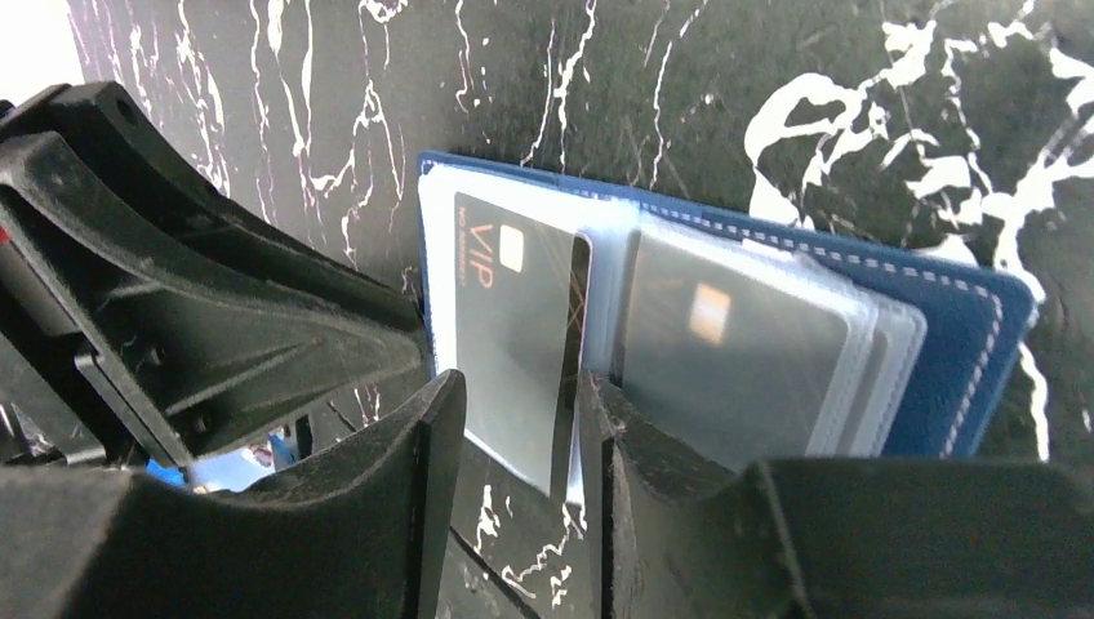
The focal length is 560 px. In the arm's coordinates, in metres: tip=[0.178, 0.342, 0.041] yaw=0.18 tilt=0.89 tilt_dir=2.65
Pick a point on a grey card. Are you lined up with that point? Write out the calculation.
Grey card: at (510, 323)
Spot straight below the gripper: (548, 366)
Offset right in the image ≈ -0.015 m
Offset up in the image ≈ 0.010 m
Image right, in the arm's axes = (cos(yaw), sin(yaw)) = (cos(0.18), sin(0.18)) = (0.984, 0.179)
Image up, in the arm's axes = (-sin(yaw), cos(yaw)) = (-0.179, 0.984)
Move = offset right × image right + offset up × image up = -0.015 × (0.984, 0.179) + 0.010 × (-0.179, 0.984) = (-0.017, 0.007) m
Target = tip + move = (0.178, 0.342) + (-0.017, 0.007) = (0.161, 0.349) m
Length of the move = √((-0.017)² + 0.007²) = 0.018 m
Lined up (within 0.02 m)? 0.018 < 0.02, so yes
